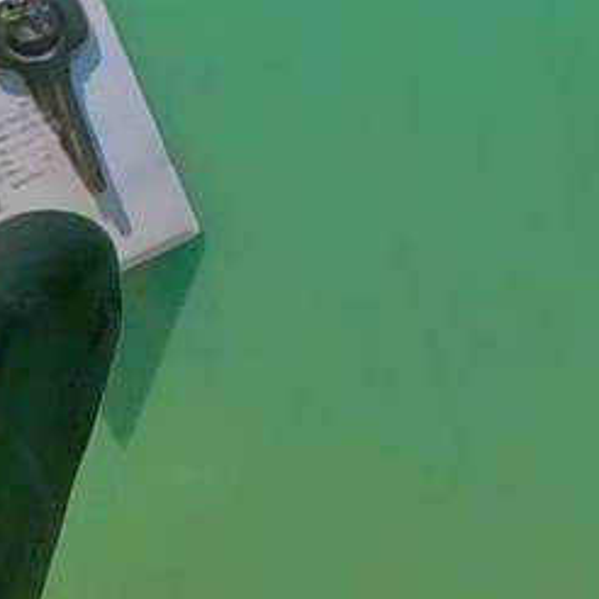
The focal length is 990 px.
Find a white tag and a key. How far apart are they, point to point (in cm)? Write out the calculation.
White tag: pixel (3, 149), depth ≈ 24.3 cm
Key: pixel (30, 40), depth ≈ 23.6 cm
Gap in the image plane ≈ 2.7 cm
Depth gap = 24.3 − 23.6 = 0.7 cm
Total distance = √(gap in the image plane² + depth gap²) = √(2.7² + 0.7²) = 2.8 cm
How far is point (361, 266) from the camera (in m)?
0.277
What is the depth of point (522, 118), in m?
0.263
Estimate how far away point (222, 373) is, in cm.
28.7
